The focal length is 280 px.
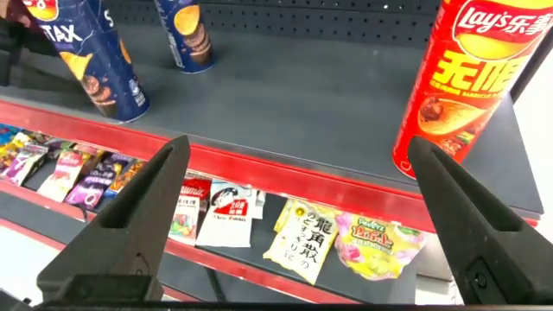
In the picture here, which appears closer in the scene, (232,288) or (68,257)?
(68,257)

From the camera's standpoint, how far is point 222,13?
1.786ft

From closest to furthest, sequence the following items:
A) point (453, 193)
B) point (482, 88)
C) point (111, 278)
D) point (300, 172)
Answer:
point (111, 278), point (453, 193), point (482, 88), point (300, 172)

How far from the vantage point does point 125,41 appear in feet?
1.941

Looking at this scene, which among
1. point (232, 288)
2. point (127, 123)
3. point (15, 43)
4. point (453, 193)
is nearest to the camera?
point (453, 193)

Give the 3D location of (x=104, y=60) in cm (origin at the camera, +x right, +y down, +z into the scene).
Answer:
(-19.3, -10.8, 32.2)

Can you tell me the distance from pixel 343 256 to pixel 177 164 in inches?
23.40

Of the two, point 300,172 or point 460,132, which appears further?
point 300,172

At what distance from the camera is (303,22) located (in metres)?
0.504

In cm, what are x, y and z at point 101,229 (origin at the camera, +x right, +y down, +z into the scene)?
(-4.5, 2.0, 7.5)

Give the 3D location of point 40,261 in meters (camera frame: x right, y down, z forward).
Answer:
(-1.030, 0.469, 1.256)

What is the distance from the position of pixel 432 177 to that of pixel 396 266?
0.542 meters

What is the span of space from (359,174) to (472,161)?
119mm

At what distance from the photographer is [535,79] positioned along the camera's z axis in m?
0.632

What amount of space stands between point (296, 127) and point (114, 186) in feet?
2.292

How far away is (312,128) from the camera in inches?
13.77

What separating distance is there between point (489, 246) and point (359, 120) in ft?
0.956

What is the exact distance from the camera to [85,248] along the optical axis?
69 millimetres

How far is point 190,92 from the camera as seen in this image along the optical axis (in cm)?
43.5

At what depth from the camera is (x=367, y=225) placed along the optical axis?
1.787ft

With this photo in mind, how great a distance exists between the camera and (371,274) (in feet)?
1.986

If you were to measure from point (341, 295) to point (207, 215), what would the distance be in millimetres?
367

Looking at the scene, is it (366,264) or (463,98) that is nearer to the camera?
(463,98)
